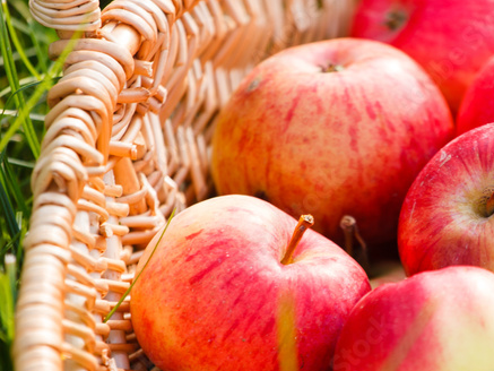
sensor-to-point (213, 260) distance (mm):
417
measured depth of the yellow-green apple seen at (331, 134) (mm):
461
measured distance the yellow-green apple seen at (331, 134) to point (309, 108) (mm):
11
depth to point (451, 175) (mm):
430
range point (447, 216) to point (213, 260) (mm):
66
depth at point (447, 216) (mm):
426
